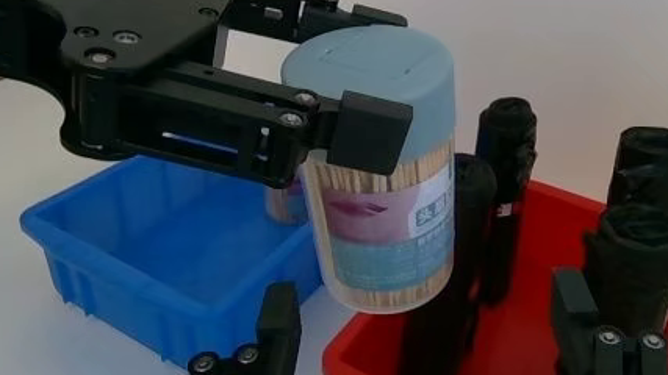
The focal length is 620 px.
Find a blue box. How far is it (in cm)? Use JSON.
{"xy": [168, 250], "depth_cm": 49.9}
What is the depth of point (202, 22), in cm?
15.6
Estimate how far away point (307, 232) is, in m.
0.426
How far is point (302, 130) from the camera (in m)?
0.139
